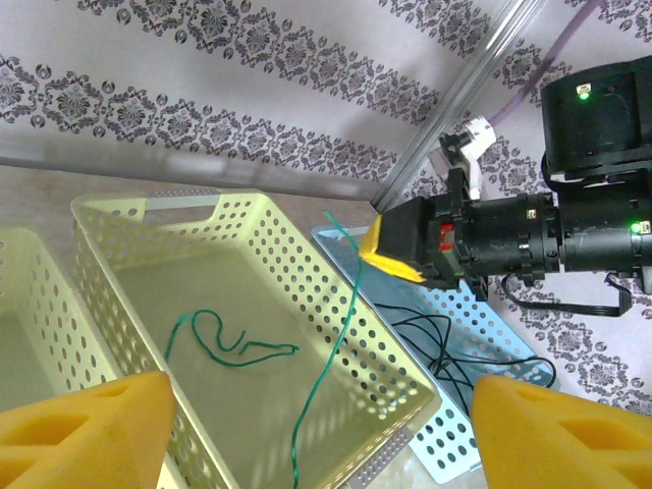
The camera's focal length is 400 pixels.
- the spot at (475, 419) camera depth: 9 cm
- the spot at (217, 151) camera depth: 57 cm
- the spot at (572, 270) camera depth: 26 cm
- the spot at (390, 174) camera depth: 82 cm
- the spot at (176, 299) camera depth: 39 cm
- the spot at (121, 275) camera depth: 37 cm
